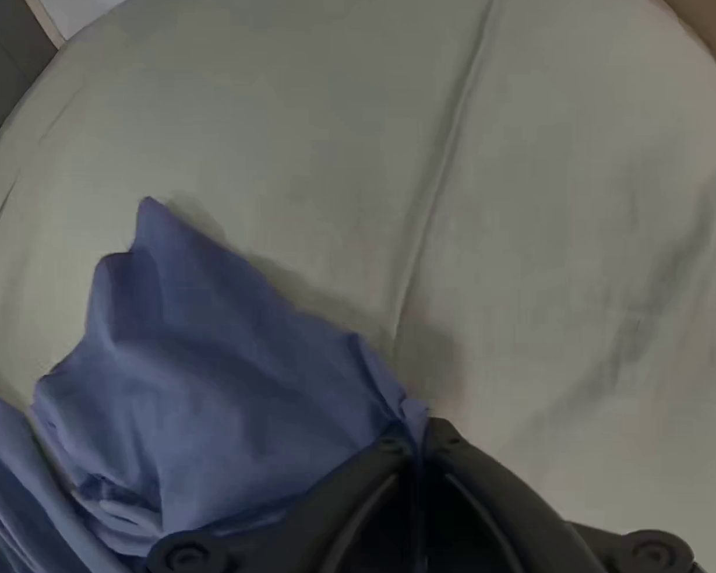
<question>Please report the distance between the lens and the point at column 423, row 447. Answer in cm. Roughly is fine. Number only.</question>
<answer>9</answer>
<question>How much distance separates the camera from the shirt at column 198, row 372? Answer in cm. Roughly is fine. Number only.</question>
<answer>13</answer>
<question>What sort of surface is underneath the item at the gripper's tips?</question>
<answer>The item is resting on a pale, slightly wrinkled surface that looks covered in fabric.</answer>
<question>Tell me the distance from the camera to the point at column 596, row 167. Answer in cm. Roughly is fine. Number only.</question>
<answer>14</answer>
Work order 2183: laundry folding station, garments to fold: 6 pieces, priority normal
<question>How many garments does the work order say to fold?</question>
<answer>6 pieces</answer>
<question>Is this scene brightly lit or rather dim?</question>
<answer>Rather dim, with soft shadows</answer>
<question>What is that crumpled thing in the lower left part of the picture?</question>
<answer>It is a piece of blue cloth, possibly a garment.</answer>
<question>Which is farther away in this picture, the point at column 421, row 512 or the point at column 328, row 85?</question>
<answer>point at column 328, row 85</answer>
